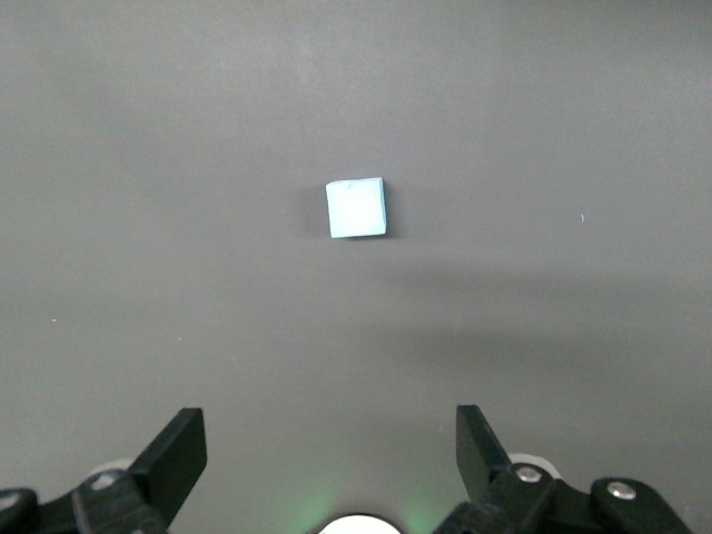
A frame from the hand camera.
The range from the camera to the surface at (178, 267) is 57.0 cm.
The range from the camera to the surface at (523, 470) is 10.6 cm.
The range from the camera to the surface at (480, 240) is 52.8 cm.
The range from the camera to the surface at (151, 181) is 54.3 cm.
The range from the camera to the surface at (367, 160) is 51.5 cm.
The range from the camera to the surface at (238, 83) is 50.3 cm.
